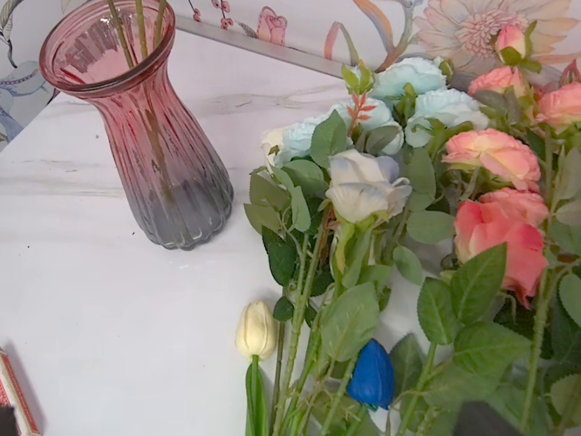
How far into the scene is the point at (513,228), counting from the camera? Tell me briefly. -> From the lens, the point at (513,228) is about 33.0cm away.
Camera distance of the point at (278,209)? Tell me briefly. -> The point at (278,209) appears at a camera distance of 41.8cm.
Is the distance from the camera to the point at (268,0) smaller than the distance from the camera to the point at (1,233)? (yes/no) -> No
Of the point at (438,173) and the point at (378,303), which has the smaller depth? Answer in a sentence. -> Weighing the point at (438,173) against the point at (378,303) for camera distance, the nearer is the point at (378,303).
